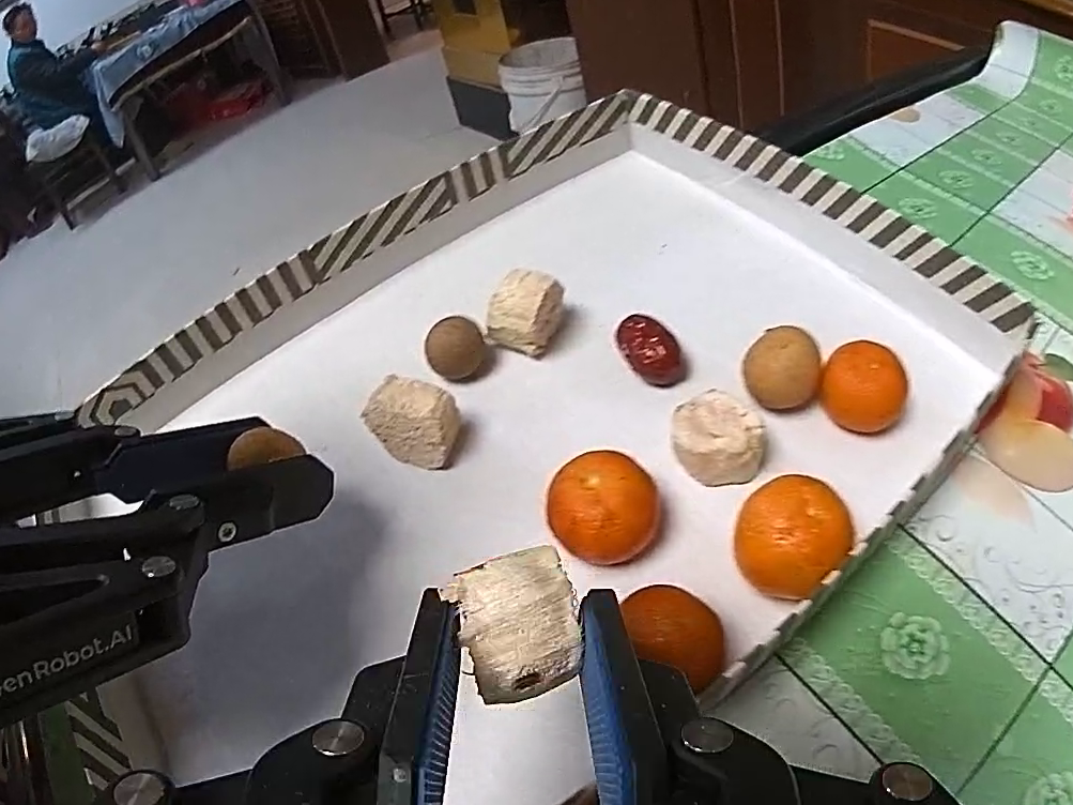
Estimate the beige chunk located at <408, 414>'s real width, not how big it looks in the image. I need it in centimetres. 3.3 centimeters
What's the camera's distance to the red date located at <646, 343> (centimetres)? 22.0 centimeters
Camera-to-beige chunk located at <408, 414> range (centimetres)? 21.3 centimeters
